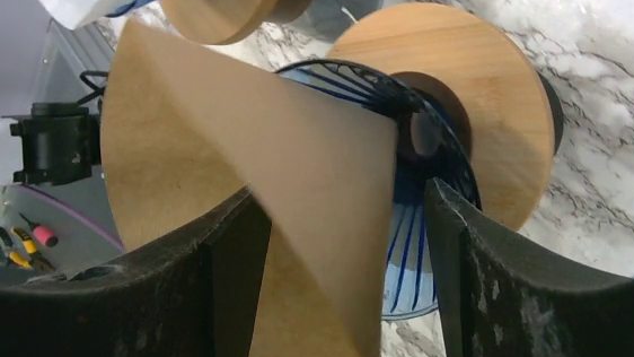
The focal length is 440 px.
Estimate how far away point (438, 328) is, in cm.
36.1
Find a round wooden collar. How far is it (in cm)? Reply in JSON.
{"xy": [442, 42], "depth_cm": 18.7}
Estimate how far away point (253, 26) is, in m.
0.26
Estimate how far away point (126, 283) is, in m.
0.07
